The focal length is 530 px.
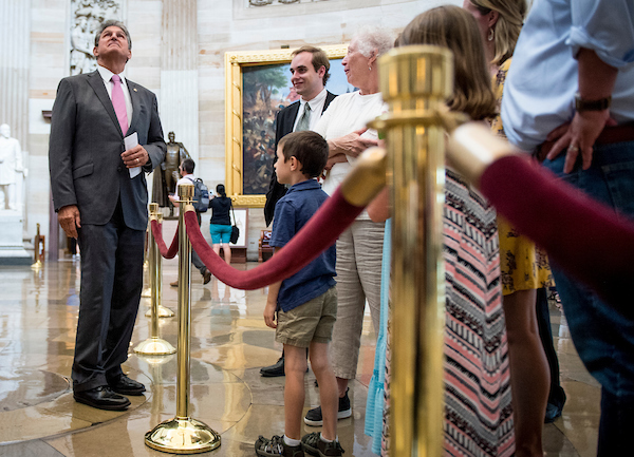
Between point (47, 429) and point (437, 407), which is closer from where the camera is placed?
point (437, 407)

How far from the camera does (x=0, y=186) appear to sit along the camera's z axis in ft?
42.6

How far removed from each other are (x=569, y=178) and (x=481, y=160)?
0.74 metres

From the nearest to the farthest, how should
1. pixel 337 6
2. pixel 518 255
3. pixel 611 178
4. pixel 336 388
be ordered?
pixel 611 178
pixel 518 255
pixel 336 388
pixel 337 6

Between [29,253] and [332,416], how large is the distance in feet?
38.8

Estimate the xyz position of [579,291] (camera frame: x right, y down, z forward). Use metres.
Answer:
(0.62, 0.15, 1.24)

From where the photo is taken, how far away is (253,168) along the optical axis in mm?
14328

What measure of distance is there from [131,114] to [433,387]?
3.01m

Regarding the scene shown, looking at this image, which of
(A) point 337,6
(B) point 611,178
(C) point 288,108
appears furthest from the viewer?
(A) point 337,6

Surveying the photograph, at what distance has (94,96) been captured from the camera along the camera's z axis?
121 inches

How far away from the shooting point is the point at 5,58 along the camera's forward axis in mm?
14422

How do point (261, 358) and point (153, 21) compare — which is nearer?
point (261, 358)

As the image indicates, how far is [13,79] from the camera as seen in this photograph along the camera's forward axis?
566 inches

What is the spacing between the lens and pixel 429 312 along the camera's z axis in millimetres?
710

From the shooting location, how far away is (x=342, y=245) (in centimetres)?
258

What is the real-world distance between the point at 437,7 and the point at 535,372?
125cm

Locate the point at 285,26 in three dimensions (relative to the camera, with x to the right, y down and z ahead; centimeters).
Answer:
(-84, -546, 1433)

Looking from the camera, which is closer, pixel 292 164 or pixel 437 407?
pixel 437 407

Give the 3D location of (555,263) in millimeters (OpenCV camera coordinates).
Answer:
(335, 49, 745)

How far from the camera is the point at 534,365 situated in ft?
6.05

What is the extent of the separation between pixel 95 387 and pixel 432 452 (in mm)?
2537

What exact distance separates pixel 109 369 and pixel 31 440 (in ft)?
2.53

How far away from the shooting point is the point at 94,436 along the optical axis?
7.91ft
